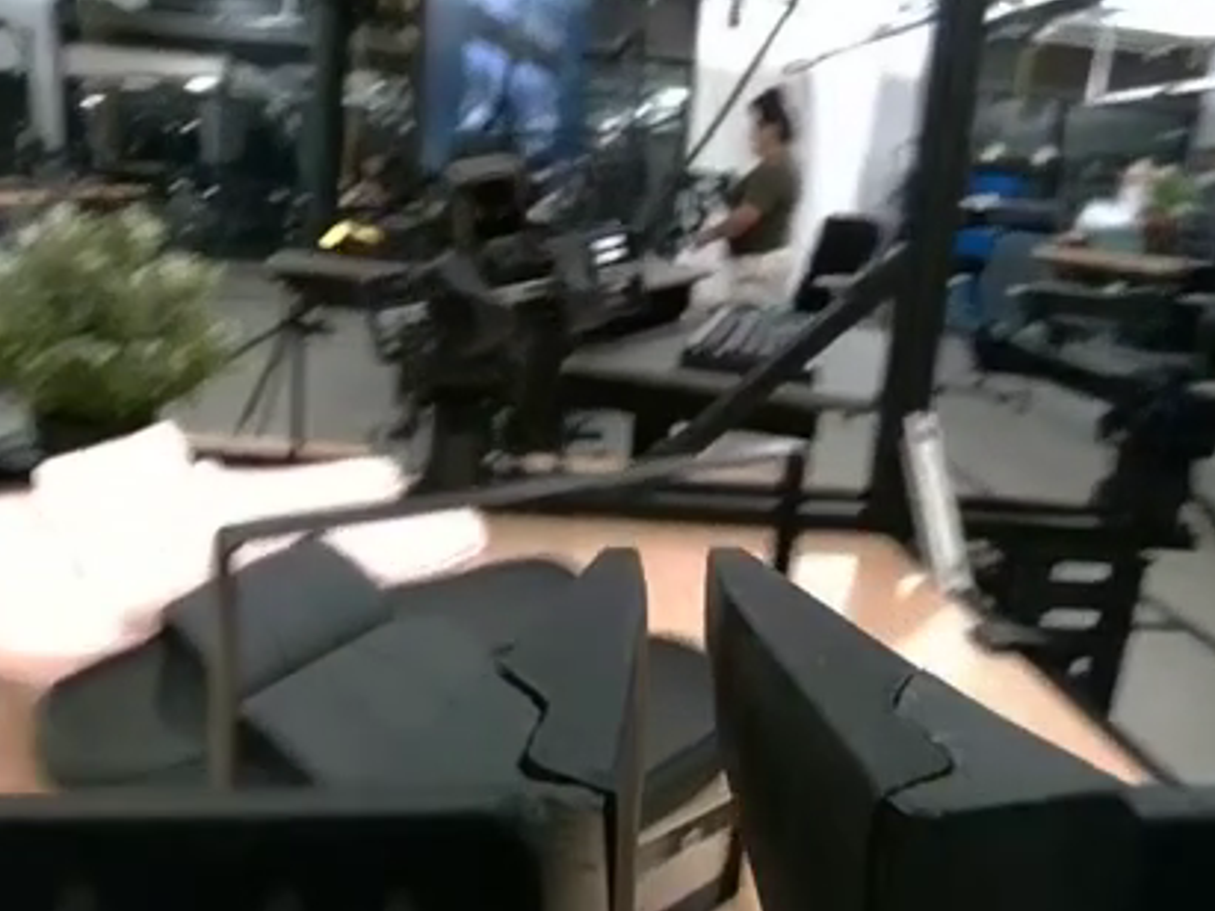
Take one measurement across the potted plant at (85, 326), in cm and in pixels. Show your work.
Real span: about 16.0 cm
Endpoints: (27, 409), (159, 223)
Span in the image = sqrt((159 - 27)^2 + (409 - 223)^2) = 228 px
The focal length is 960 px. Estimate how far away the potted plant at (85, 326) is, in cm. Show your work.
Depth = focal length * real span / span in the image = 960 * 16.0 / 228 = 67.4 cm
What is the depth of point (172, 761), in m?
0.31
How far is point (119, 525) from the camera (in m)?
0.44
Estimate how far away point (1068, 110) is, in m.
5.13
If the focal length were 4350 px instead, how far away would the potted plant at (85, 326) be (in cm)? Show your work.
Depth = focal length * real span / span in the image = 4350 * 16.0 / 228 = 305.3 cm
